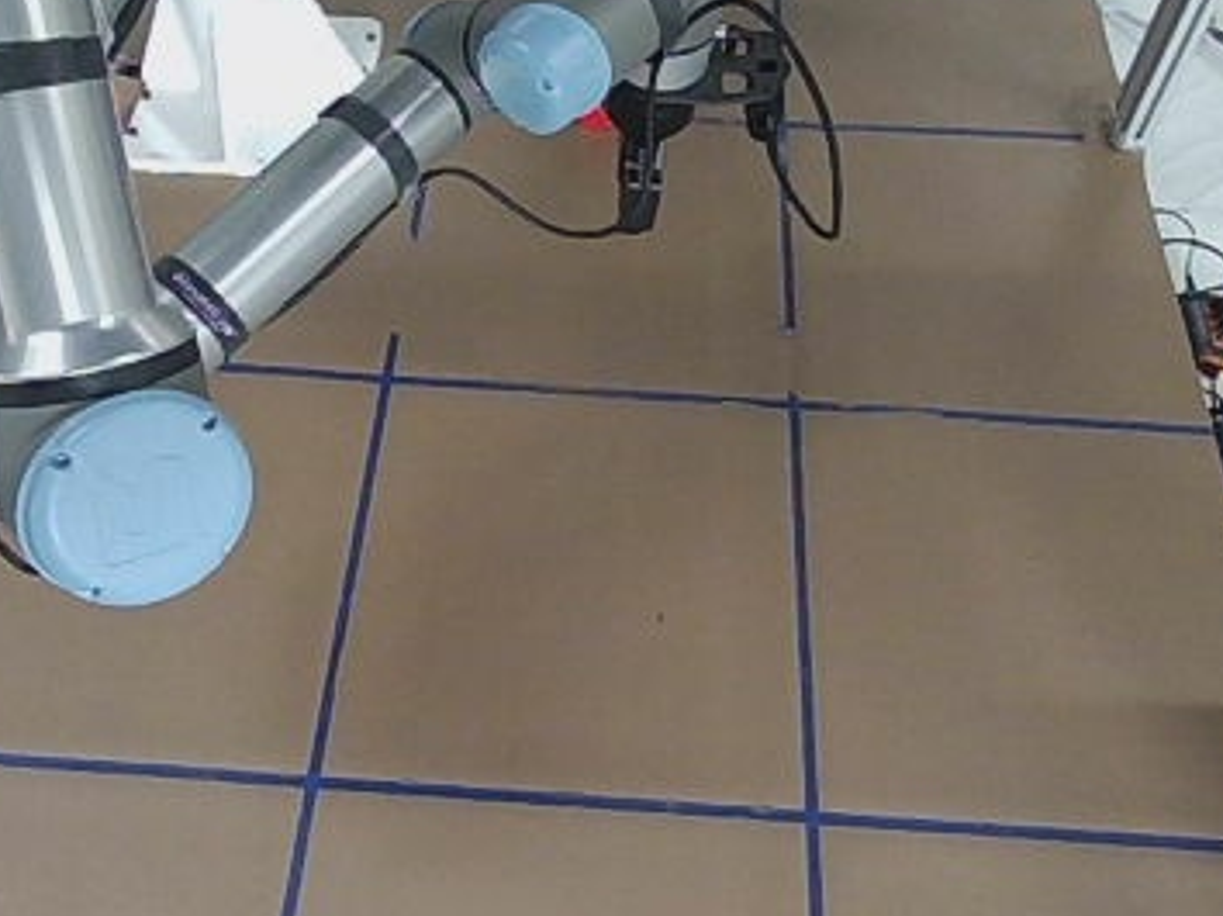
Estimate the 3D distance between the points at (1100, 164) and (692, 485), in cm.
65.0
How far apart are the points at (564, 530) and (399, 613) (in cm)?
16.8
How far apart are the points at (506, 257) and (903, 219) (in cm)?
43.6
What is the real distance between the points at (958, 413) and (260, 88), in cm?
80.5
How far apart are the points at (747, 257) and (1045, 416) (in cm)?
34.1
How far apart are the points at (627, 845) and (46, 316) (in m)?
0.615
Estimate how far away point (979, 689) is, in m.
1.071
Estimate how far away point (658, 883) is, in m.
0.980
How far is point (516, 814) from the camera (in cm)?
100.9
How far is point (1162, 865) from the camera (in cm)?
98.5
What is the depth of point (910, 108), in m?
1.493
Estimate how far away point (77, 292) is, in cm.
64.1
